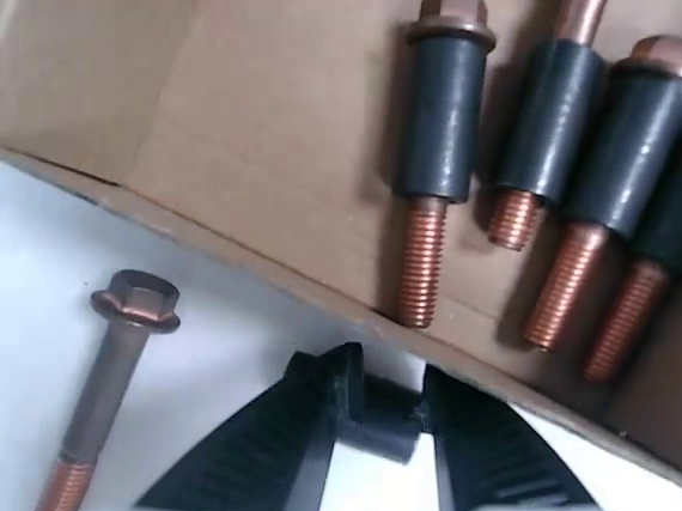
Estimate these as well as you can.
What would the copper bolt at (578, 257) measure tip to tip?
About 30 millimeters.
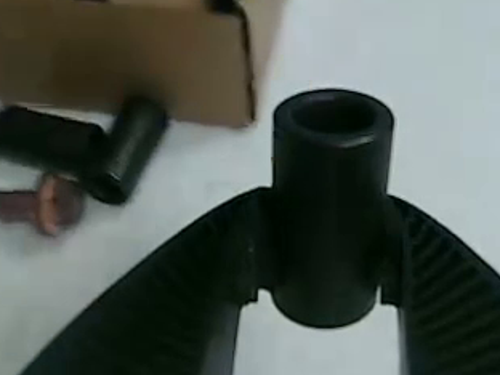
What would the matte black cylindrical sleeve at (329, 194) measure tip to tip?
About 41 millimeters.
